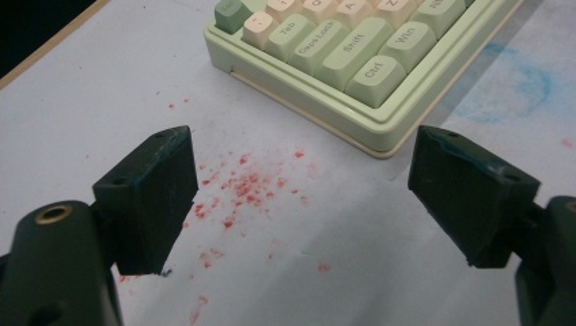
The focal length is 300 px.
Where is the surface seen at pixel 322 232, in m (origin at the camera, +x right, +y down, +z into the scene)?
(0.015, 0.031, 0.130)

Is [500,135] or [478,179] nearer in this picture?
[478,179]

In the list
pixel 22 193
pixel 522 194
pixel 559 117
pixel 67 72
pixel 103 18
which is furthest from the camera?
pixel 103 18

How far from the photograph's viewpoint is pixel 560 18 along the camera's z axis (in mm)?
144

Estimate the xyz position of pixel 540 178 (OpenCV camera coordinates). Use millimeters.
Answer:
(98, 6, 114)

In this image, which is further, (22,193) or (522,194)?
(22,193)

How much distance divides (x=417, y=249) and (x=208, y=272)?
0.09 meters

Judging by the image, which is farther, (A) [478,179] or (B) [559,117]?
(B) [559,117]

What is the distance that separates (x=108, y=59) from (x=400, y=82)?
10.54 inches

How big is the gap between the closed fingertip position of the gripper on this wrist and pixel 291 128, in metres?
0.06

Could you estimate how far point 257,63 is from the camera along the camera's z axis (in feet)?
0.53

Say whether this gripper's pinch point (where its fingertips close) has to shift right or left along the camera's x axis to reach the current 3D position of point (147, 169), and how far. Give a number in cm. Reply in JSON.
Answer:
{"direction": "left", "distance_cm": 4.1}

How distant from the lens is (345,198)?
0.14 m

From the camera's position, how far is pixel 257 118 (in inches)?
6.95

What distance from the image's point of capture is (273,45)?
0.15 metres

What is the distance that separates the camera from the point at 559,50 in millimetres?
136

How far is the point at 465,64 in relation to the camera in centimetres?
14.4

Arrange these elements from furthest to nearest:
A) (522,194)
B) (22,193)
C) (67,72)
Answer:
(67,72), (22,193), (522,194)

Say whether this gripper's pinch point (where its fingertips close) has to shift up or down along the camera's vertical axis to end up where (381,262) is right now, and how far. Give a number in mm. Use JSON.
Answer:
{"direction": "down", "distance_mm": 44}

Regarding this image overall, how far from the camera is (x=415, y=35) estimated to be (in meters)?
0.13

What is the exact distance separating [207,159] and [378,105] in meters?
0.10

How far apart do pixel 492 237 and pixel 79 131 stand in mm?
269

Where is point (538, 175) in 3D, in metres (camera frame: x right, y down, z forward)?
(0.098, 0.005, 0.114)

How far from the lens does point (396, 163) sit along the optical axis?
135 millimetres

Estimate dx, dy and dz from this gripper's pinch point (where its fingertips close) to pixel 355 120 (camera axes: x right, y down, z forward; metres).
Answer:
(0.025, -0.014, 0.022)

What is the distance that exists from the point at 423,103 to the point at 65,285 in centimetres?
13.6
